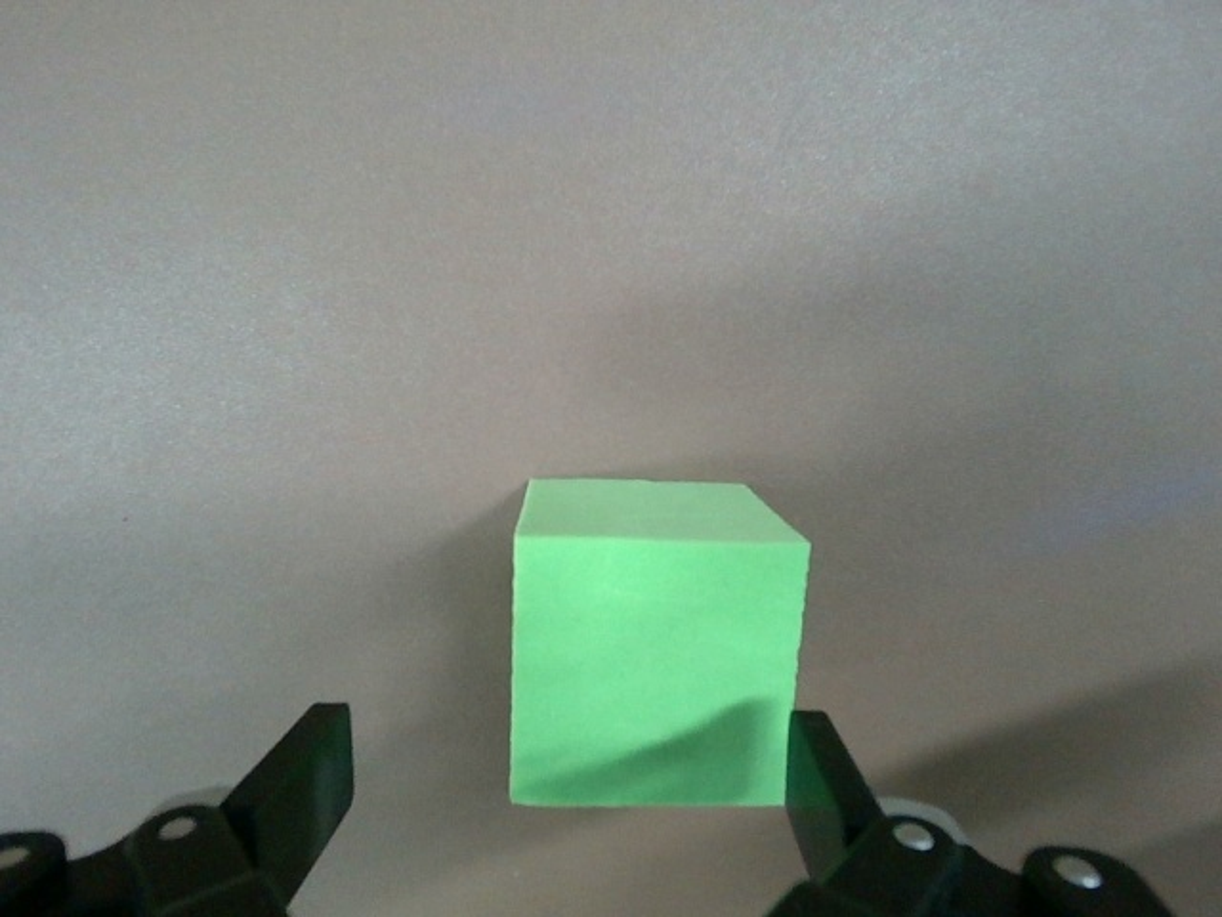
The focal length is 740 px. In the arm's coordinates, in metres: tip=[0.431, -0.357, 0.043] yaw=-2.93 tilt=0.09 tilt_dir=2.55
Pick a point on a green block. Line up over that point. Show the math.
Green block: at (655, 642)
Going straight down, the gripper lands at: (570, 746)
Gap right in the image: about 0.017 m
Gap up in the image: about 0.029 m
Image right, in the arm's axes = (cos(yaw), sin(yaw)) = (cos(-2.93), sin(-2.93)) = (-0.978, -0.210)
Image up, in the arm's axes = (-sin(yaw), cos(yaw)) = (0.210, -0.978)
Move = gap right * image right + gap up * image up = 0.017 * (-0.978, -0.210) + 0.029 * (0.210, -0.978) = (-0.011, -0.032) m
Target = tip + move = (0.431, -0.357) + (-0.011, -0.032) = (0.420, -0.389) m
Length of the move = sqrt((-0.011)^2 + (-0.032)^2) = 0.034 m
Lined up already (within 0.02 m)? 0.034 >= 0.02, so no
